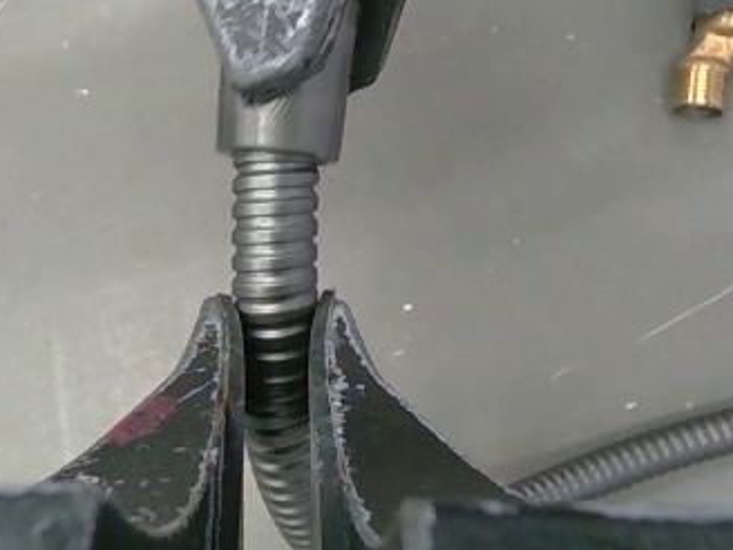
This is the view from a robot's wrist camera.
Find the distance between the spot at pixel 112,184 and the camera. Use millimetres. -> 308
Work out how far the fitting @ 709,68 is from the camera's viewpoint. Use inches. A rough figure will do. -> 12
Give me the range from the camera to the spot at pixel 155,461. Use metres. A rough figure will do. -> 0.08
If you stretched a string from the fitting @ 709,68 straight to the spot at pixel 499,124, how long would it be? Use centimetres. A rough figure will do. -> 7
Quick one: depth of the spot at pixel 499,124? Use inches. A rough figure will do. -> 12
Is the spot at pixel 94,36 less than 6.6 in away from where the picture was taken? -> Nope.
